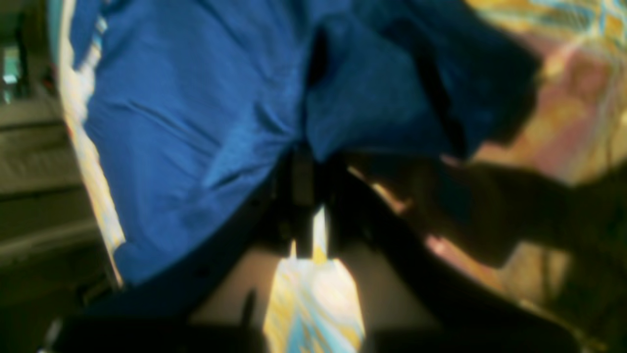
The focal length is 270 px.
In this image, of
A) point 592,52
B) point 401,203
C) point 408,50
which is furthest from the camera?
point 401,203

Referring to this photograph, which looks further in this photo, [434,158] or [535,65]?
[434,158]

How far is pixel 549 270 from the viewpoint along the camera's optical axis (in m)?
0.086

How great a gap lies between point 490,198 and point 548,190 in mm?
16

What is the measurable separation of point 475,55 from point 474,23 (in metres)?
0.010

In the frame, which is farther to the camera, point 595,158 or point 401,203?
point 401,203

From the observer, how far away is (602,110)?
71 millimetres

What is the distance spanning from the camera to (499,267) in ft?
0.313

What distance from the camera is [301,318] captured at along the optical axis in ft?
0.615

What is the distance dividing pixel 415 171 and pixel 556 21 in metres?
0.060

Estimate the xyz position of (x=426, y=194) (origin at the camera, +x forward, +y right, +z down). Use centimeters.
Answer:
(10.7, 4.5, 0.7)

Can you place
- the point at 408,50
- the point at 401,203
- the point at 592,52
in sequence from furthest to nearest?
the point at 401,203, the point at 408,50, the point at 592,52

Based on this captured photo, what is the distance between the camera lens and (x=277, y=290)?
202 mm

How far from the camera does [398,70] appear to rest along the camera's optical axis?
0.097 meters

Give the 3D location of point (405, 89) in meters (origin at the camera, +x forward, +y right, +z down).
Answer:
(0.097, 0.033, -0.031)

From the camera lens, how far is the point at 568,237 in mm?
81

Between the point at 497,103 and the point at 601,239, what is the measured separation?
1.93 inches

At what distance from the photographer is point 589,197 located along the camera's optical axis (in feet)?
0.250

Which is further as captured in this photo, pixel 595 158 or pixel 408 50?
pixel 408 50

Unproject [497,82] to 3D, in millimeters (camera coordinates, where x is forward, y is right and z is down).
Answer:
(85, 59, -30)

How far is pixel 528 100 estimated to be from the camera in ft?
0.264
